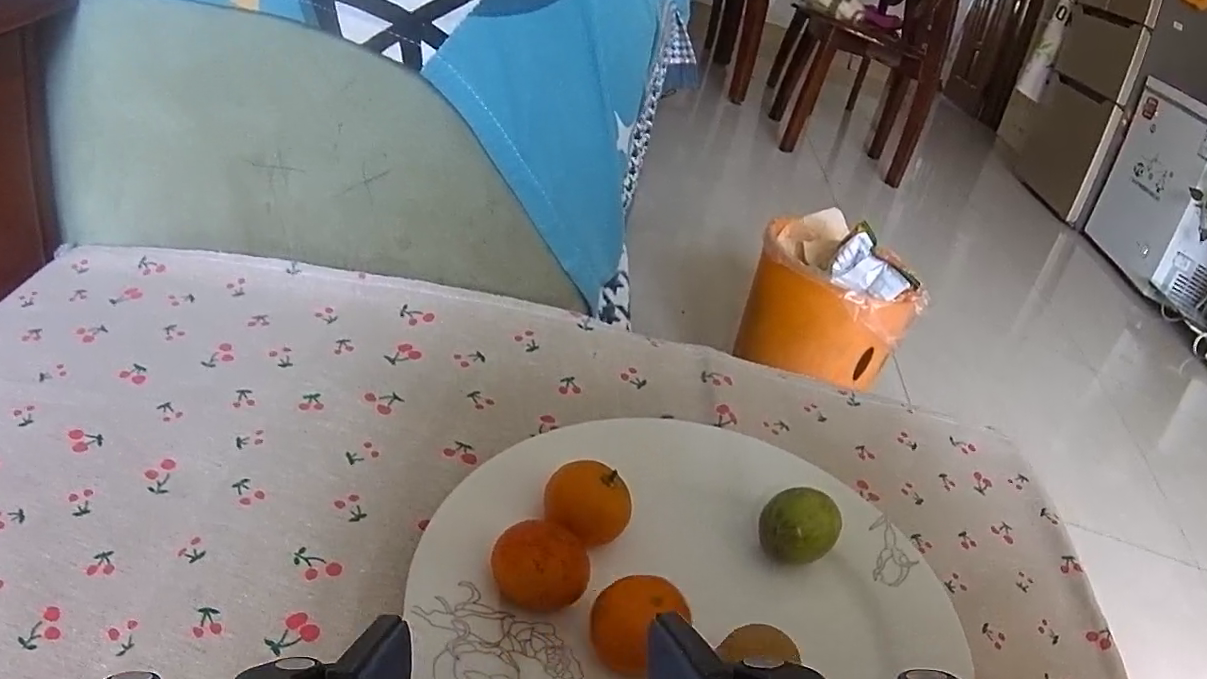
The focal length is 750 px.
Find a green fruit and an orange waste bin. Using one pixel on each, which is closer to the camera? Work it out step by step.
Green fruit: at (800, 525), depth ≈ 26.2 cm
Orange waste bin: at (823, 319), depth ≈ 72.5 cm
Compare the depths: 26.2 < 72.5
Answer: green fruit
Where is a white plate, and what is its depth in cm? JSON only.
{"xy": [693, 459], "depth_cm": 30.7}
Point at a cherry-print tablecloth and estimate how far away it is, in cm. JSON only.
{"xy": [133, 459], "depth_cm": 26.3}
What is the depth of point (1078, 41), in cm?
217.7
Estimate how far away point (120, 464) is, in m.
0.260
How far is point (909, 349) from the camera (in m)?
1.164
